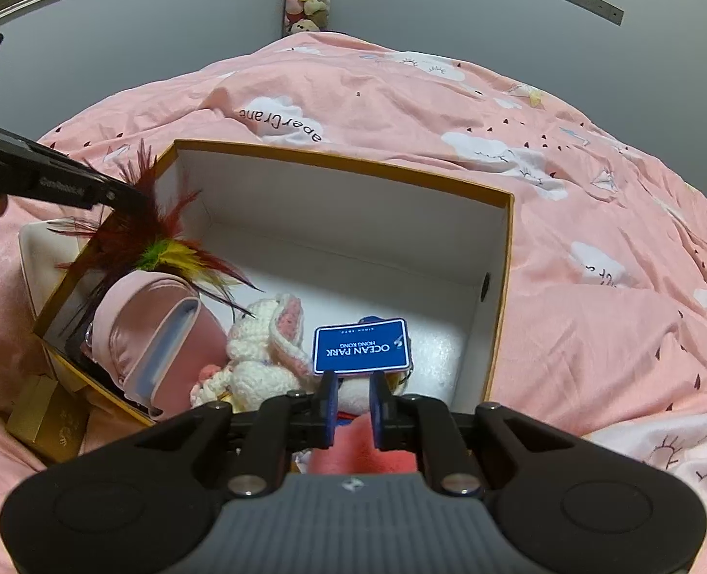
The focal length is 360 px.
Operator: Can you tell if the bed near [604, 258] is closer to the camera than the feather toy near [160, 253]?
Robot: no
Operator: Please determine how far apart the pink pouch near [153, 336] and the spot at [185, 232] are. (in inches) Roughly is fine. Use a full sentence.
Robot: The spot at [185, 232] lies at a distance from the pink pouch near [153, 336] of about 7 inches.
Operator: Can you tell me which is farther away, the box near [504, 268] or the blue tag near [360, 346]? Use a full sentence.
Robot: Between the box near [504, 268] and the blue tag near [360, 346], the one lying at greater depth is the blue tag.
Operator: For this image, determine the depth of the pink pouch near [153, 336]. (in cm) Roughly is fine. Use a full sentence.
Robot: Relative to the camera, the pink pouch near [153, 336] sits at a depth of 19 centimetres.
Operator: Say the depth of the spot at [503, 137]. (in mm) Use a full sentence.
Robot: Seen from the camera, the spot at [503, 137] lies at a depth of 565 millimetres.
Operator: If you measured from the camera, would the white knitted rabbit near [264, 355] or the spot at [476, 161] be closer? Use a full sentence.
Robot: Comparing how far the white knitted rabbit near [264, 355] and the spot at [476, 161] are from the camera, the nearer is the white knitted rabbit near [264, 355].
